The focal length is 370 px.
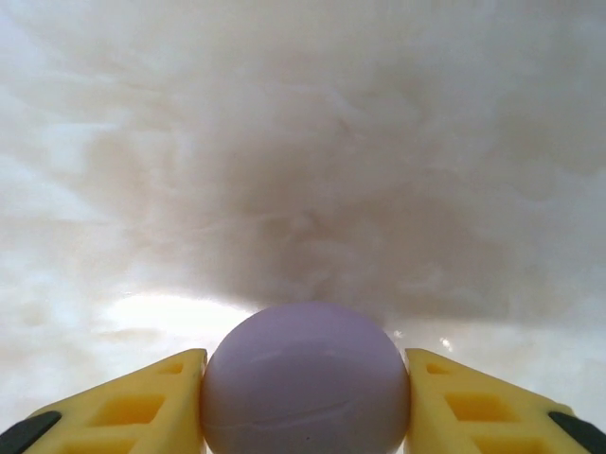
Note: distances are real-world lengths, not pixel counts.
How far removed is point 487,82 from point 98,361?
0.476ft

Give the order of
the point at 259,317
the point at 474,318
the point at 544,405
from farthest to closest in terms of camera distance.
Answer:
the point at 474,318
the point at 259,317
the point at 544,405

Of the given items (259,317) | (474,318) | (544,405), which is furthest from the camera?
(474,318)

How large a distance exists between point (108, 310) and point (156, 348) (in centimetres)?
2.0

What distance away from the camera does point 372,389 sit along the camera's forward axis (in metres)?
0.076

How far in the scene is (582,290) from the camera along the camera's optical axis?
0.104 metres

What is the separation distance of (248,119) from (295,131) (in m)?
0.013

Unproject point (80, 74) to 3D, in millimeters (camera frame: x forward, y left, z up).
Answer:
(100, 61, 43)

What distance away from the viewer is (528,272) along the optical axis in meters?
0.104

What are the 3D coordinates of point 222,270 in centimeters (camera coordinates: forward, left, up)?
(11.2, 2.4, -1.2)

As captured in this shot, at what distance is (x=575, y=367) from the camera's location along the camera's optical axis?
110 millimetres

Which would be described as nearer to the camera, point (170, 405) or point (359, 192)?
point (170, 405)

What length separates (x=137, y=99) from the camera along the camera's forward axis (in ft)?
0.331

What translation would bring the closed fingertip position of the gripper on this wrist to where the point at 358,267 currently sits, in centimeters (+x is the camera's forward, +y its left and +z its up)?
(1.5, -1.5, 2.5)

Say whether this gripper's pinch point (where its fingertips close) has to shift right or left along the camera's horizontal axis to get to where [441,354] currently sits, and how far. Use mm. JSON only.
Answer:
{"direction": "right", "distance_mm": 41}

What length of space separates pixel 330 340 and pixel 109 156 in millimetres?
81

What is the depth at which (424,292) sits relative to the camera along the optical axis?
108 millimetres

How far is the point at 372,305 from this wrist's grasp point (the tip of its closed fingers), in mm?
30

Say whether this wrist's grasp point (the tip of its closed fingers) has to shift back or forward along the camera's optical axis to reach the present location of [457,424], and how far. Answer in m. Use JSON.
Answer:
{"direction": "back", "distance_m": 0.033}

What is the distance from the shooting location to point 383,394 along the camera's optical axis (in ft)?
0.251

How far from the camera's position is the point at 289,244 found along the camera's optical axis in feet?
0.354

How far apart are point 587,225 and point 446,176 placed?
0.133 ft

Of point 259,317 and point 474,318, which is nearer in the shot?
point 259,317

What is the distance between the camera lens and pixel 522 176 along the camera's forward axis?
0.097 meters

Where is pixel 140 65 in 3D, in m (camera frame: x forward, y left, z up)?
(0.098, 0.043, 0.044)

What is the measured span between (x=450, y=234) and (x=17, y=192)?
0.128 m

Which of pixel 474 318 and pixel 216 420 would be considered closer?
pixel 216 420
